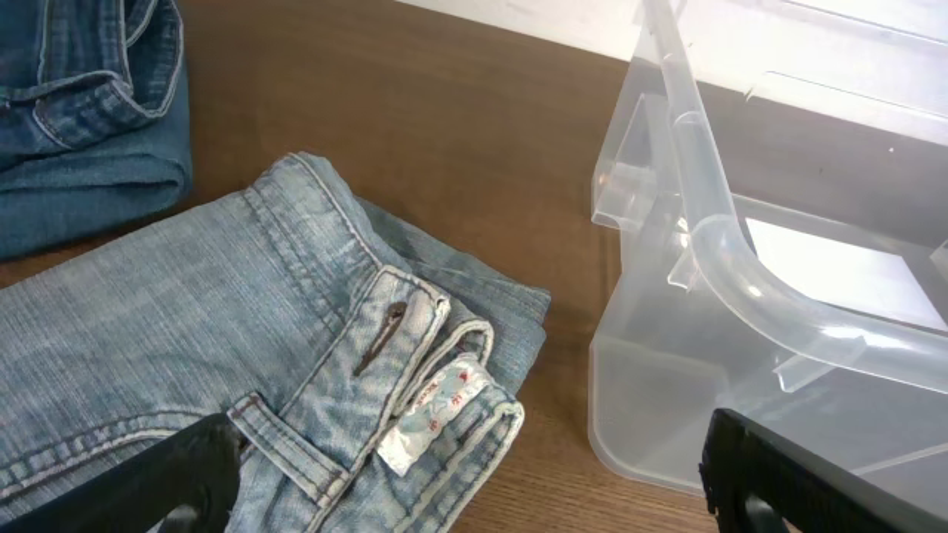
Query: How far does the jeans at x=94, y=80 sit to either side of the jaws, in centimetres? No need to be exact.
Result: 19 cm left
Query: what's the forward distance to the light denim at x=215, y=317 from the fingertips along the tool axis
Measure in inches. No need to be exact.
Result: 4 in
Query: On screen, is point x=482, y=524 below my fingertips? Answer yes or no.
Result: yes
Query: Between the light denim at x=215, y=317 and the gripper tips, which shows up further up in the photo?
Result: the light denim at x=215, y=317
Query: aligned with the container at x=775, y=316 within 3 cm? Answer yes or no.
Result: no
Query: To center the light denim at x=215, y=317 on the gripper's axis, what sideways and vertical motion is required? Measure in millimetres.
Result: 103 mm left, then 30 mm down
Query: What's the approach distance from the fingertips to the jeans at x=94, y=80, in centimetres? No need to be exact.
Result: 18 cm
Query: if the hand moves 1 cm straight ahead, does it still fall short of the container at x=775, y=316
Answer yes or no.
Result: yes
